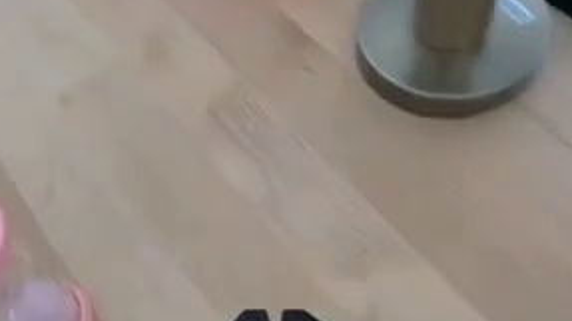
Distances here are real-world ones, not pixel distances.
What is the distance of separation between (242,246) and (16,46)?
207 mm

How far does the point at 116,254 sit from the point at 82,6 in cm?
18.2

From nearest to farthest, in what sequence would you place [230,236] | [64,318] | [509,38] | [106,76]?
1. [64,318]
2. [230,236]
3. [509,38]
4. [106,76]

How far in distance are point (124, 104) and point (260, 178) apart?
0.096 m

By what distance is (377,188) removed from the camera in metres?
0.331

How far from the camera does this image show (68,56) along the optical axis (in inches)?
15.52

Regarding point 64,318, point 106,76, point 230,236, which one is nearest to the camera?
point 64,318

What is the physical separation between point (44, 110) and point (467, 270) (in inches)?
9.82

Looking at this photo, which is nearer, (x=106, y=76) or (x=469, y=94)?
(x=469, y=94)

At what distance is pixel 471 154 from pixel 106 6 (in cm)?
24.1

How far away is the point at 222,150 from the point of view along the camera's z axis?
1.145 ft

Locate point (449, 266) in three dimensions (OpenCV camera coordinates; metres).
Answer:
(0.075, 0.049, 0.306)

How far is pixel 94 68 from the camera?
15.26 inches

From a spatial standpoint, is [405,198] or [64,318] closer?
[64,318]

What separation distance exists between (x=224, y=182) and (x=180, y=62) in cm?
8.9

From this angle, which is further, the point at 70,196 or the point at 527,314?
the point at 70,196

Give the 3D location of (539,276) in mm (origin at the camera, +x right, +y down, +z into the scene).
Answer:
(113, 53, 301)

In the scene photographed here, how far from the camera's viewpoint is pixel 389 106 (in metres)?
0.357

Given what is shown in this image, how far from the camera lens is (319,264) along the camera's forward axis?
1.019 ft

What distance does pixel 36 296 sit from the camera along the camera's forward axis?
27.4 cm

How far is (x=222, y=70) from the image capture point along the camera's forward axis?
37.9 centimetres

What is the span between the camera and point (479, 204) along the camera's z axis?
0.323 m

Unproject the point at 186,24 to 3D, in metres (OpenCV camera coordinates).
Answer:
(-0.062, -0.082, 0.400)
